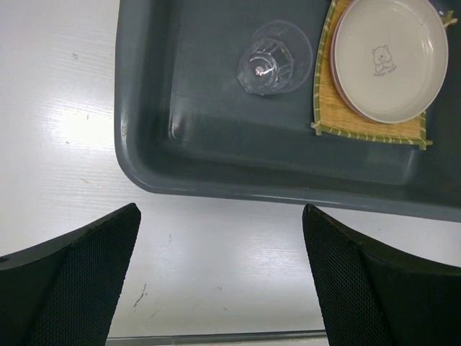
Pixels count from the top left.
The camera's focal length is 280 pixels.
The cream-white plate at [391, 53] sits 436 mm from the camera.
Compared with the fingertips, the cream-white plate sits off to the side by 254 mm to the right.
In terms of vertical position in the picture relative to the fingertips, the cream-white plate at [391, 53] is further up.
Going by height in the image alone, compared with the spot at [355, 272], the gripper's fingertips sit higher.
